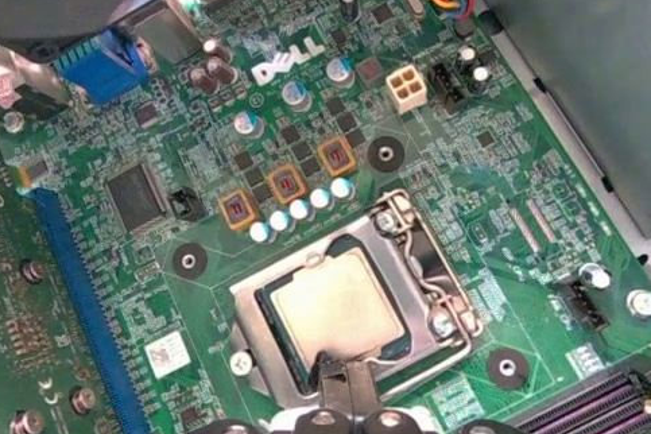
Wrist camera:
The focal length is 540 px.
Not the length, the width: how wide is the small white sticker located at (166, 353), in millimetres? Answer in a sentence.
The small white sticker located at (166, 353) measures 13mm across.

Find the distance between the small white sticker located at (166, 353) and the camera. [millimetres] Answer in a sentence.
In this image, the depth of the small white sticker located at (166, 353) is roughly 176mm.

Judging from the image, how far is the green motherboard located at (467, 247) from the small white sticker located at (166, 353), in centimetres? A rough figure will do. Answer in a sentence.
The distance separating the green motherboard located at (467, 247) and the small white sticker located at (166, 353) is roughly 10cm.

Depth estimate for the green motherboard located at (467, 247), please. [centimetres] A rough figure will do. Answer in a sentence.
Relative to the camera, the green motherboard located at (467, 247) sits at a depth of 17cm.

